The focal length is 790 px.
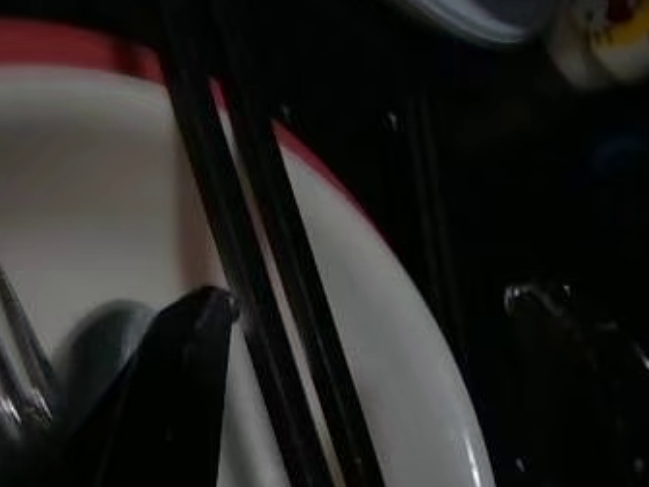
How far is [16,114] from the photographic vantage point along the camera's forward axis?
0.129 meters

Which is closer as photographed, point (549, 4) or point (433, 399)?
point (433, 399)

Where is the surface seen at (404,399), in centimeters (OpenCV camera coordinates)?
(1.7, 3.2, 16.6)

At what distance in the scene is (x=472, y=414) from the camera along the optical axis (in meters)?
0.168

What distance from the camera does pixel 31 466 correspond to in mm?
122

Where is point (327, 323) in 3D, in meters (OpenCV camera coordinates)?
(0.000, 0.014, 0.139)

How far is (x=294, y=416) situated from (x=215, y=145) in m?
0.048

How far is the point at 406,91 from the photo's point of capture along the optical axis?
0.294 m

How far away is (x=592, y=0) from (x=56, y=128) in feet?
0.978

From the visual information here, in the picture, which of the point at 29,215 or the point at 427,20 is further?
the point at 427,20

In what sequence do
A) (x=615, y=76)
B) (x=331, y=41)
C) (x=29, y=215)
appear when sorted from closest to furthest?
(x=29, y=215) < (x=331, y=41) < (x=615, y=76)

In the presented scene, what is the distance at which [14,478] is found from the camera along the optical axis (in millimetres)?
121

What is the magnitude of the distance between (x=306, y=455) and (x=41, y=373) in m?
0.045

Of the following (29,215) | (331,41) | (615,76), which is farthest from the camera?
(615,76)

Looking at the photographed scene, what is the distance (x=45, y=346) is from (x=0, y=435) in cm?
1.5

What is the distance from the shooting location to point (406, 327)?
16.7 centimetres

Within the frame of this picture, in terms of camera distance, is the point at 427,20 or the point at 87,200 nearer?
the point at 87,200

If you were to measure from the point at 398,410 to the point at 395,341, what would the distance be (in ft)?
0.048

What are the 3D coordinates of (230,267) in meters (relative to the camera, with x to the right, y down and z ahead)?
(-0.016, 0.004, 0.136)

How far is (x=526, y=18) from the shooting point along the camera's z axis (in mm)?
342

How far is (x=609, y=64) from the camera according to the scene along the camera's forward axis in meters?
0.377

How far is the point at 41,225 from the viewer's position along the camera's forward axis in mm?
131

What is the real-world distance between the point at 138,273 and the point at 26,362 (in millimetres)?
24
